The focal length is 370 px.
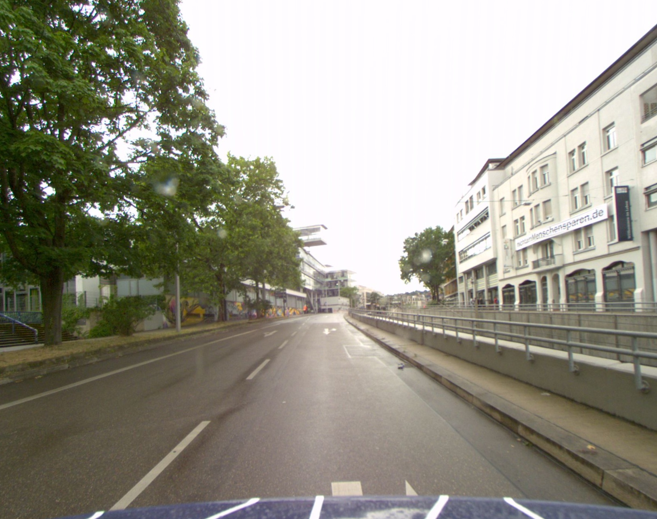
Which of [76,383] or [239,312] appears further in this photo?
[239,312]

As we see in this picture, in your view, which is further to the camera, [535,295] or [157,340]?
[535,295]

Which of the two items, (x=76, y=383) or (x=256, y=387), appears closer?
(x=256, y=387)

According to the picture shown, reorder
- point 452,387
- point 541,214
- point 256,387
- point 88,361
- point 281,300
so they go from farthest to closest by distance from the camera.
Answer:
point 281,300 > point 541,214 > point 88,361 > point 256,387 > point 452,387

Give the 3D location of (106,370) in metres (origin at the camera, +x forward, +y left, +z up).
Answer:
(10.36, 6.58, -3.30)

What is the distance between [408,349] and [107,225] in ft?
49.6

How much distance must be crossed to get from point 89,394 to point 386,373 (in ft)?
21.6

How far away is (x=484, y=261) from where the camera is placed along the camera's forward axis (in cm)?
5162

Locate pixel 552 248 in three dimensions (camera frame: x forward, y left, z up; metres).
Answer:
(37.32, -21.99, 0.86)

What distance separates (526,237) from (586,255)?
27.8 ft

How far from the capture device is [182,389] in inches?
300

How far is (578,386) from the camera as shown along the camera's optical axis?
446 centimetres

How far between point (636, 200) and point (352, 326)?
2192 centimetres

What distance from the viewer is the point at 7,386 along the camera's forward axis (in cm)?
825

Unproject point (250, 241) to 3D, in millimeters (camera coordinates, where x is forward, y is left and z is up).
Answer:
(26006, 5477, 1098)

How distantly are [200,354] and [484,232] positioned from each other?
45.7 meters

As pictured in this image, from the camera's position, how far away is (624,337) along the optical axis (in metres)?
13.7

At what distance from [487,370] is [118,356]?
40.4ft

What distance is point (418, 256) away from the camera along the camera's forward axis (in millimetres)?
77469

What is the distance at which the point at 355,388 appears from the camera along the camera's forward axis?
7111 mm

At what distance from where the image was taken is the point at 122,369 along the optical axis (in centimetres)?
1072

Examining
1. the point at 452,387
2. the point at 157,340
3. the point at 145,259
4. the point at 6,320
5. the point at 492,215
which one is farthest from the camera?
the point at 492,215

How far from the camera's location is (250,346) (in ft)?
52.5
